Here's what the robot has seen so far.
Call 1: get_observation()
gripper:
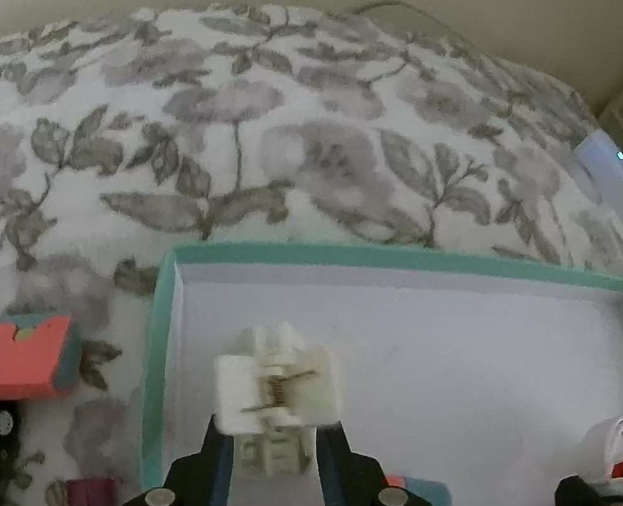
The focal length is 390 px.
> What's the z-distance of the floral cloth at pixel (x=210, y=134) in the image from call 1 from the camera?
209 millimetres.
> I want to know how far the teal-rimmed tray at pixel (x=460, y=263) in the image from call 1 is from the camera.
167 millimetres.
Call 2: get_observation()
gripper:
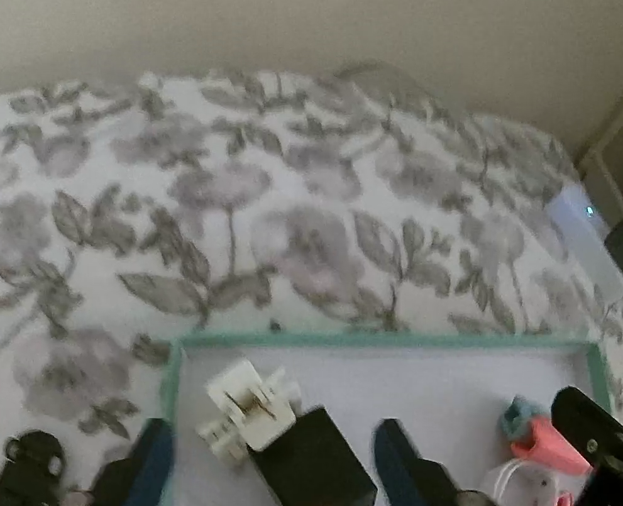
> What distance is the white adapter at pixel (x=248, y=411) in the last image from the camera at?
152 millimetres.
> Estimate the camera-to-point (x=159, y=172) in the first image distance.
191 millimetres.
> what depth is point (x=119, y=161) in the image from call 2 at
269 millimetres.
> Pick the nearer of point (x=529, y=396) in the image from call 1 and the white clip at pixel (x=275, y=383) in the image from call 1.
The white clip at pixel (x=275, y=383) in the image from call 1.
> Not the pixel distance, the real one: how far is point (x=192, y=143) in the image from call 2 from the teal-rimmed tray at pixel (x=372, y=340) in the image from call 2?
203 millimetres.
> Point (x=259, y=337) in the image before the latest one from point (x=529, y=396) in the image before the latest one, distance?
147 millimetres.
